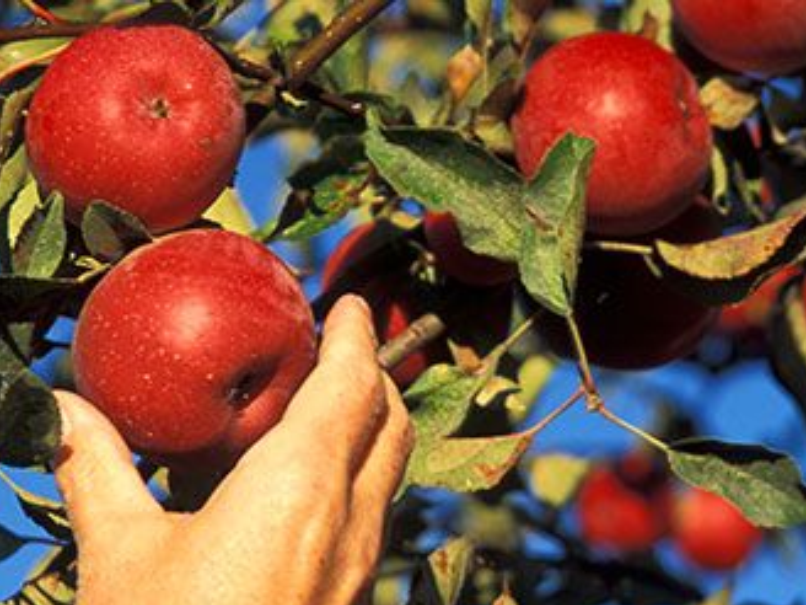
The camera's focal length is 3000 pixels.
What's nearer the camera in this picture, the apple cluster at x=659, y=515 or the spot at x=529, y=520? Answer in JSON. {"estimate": "spot at x=529, y=520"}
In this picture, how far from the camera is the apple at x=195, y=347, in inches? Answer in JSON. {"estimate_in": 37.0}
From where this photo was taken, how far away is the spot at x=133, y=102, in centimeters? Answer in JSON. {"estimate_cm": 95.4}
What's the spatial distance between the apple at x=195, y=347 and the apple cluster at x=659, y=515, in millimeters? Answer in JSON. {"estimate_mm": 891}
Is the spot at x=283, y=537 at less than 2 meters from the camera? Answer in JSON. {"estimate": true}
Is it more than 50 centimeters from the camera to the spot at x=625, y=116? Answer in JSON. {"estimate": true}
